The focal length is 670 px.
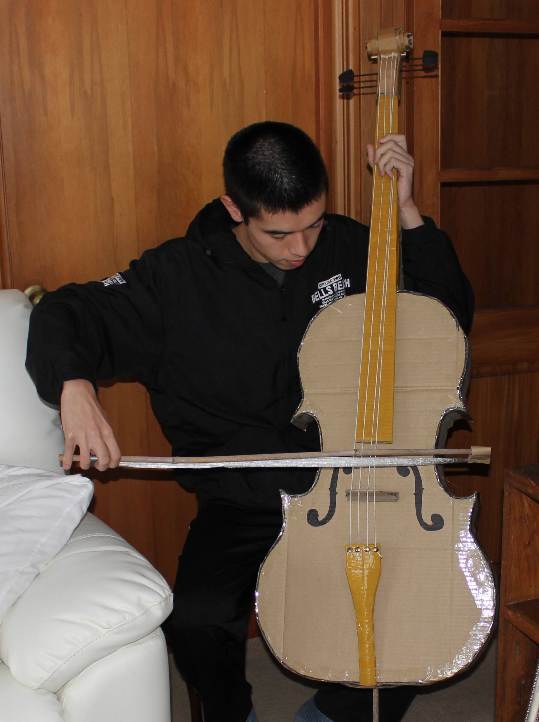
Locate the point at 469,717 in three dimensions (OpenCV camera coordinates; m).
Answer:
(0.44, 0.79, 1.48)

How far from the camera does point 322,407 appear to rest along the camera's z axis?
1.17 meters

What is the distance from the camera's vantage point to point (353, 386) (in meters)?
1.16

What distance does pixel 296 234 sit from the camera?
1.29 m

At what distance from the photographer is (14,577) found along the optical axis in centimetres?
104

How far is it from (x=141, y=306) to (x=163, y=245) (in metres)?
0.15

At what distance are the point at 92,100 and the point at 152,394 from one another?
69 centimetres

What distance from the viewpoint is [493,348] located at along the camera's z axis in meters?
1.84

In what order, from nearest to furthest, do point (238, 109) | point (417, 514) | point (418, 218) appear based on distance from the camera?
1. point (417, 514)
2. point (418, 218)
3. point (238, 109)

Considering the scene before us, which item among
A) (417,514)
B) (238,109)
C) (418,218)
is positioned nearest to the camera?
(417,514)

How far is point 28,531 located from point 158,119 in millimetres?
1005

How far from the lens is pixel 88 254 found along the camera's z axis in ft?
5.31

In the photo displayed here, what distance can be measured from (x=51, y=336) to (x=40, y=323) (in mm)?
53

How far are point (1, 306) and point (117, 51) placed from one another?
2.15 ft

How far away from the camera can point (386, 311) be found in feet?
3.82

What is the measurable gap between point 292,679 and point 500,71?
5.57 feet

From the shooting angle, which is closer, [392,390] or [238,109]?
[392,390]

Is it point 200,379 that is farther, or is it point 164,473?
point 164,473

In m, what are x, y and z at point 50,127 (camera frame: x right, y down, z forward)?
(-0.50, -0.53, 1.53)

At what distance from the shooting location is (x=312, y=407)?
117cm

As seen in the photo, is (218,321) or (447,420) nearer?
(447,420)

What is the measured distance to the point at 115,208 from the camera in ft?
5.30

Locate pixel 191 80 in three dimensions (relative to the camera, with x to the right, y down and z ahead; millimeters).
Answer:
(-185, -672, 1606)
